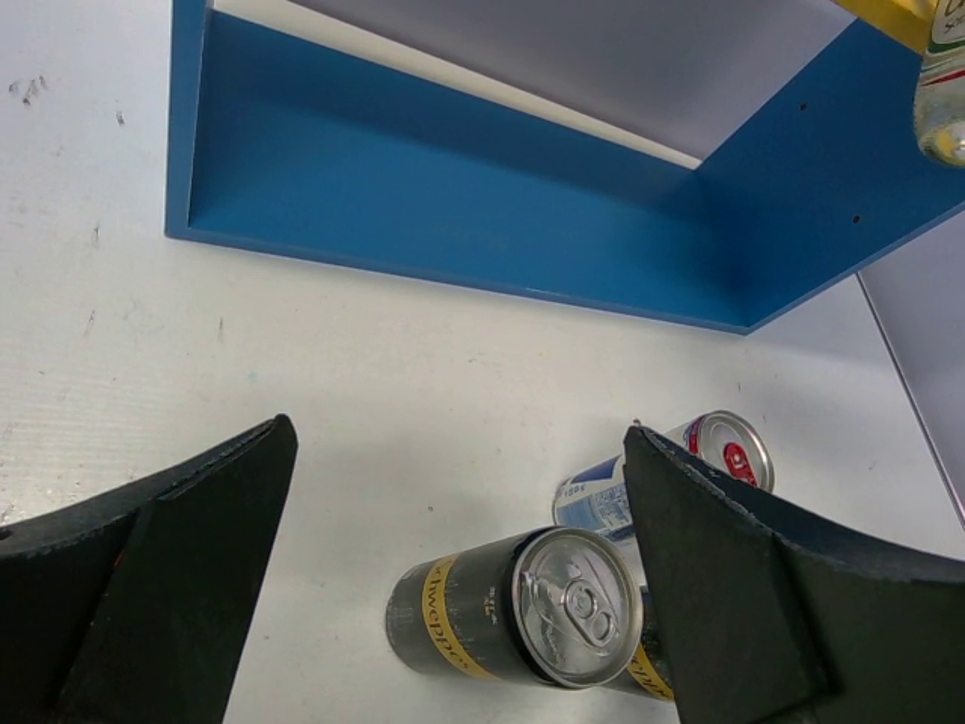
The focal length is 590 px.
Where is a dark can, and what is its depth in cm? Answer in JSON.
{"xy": [537, 607], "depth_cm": 20.3}
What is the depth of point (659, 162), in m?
0.62
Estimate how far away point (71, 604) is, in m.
0.07
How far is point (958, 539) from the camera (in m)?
0.60
